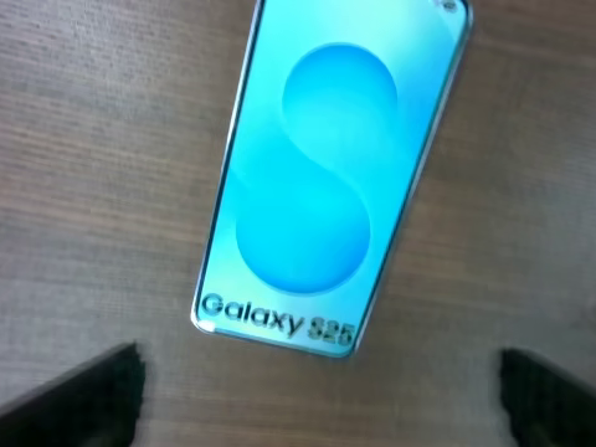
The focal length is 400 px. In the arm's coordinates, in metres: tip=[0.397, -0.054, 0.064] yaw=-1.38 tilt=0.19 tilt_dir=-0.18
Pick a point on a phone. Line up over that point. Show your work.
Phone: pixel (352, 60)
Going straight down, the gripper lands at: (316, 260)
Gap right in the image ≈ 0.013 m
Gap up in the image ≈ 0.075 m
Image right, in the arm's axes = (cos(yaw), sin(yaw)) = (cos(-1.38), sin(-1.38)) = (0.190, -0.982)
Image up, in the arm's axes = (-sin(yaw), cos(yaw)) = (0.982, 0.190)
Move = gap right × image right + gap up × image up = 0.013 × (0.190, -0.982) + 0.075 × (0.982, 0.190) = (0.076, 0.001) m
New position = tip + move = (0.397, -0.054) + (0.076, 0.001) = (0.473, -0.053) m
Distance to move = √(0.076² + 0.001²) = 0.076 m
Lined up before the move (within 0.02 m)? 0.076 ≥ 0.02, so no
